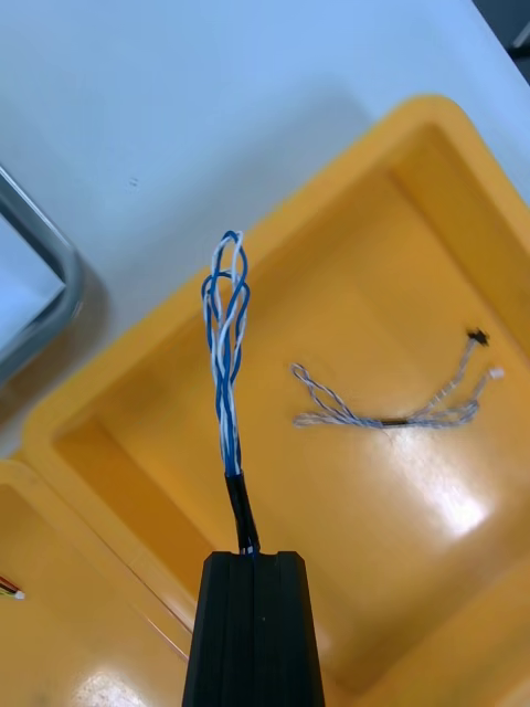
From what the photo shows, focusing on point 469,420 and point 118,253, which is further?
point 469,420

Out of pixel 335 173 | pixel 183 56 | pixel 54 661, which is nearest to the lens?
pixel 335 173

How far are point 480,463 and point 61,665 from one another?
34.5 cm

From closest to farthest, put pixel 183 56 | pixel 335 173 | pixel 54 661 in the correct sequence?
pixel 335 173 < pixel 183 56 < pixel 54 661

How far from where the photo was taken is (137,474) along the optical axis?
303 millimetres

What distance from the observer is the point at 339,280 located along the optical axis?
0.312m

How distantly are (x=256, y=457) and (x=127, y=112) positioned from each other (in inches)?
10.02

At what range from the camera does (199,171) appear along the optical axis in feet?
0.979

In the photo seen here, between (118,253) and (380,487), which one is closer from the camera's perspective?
(118,253)

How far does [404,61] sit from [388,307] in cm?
17.5

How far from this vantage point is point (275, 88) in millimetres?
299

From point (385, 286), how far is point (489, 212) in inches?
3.14

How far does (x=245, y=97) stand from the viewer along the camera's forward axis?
29.8 centimetres

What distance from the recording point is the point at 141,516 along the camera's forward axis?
0.269 metres

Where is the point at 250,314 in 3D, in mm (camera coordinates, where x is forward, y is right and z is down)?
(307, -4, -27)

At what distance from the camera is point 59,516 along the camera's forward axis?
24.0cm

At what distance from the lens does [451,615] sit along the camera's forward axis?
0.341 m

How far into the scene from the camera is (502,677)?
28.7 cm

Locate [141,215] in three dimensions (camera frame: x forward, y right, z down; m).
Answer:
(0.297, -0.078, -0.094)

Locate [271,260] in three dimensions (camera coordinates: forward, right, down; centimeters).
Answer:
(25.5, 0.9, -5.4)

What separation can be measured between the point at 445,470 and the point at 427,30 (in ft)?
1.052

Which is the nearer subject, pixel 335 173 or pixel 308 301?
pixel 335 173

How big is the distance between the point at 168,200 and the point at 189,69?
0.089 meters
